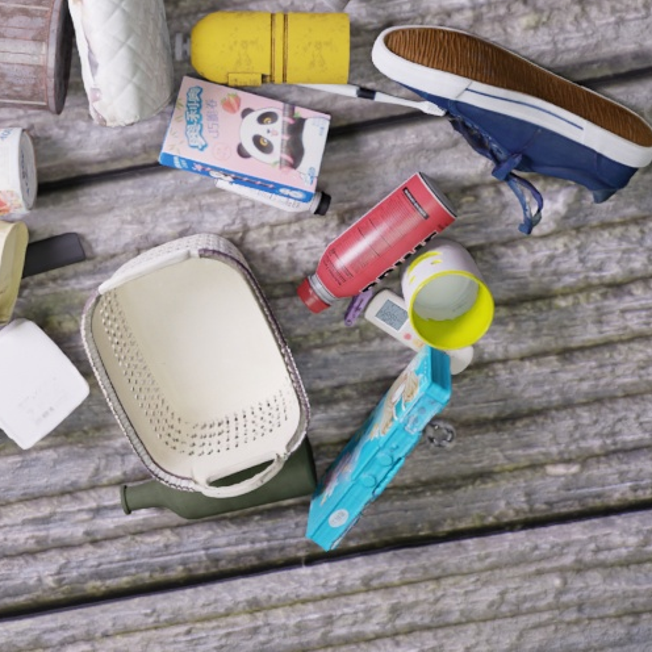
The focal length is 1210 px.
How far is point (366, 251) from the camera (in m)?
1.186
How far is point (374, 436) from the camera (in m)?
1.230
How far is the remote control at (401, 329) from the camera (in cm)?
126.6
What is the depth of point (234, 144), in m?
1.161
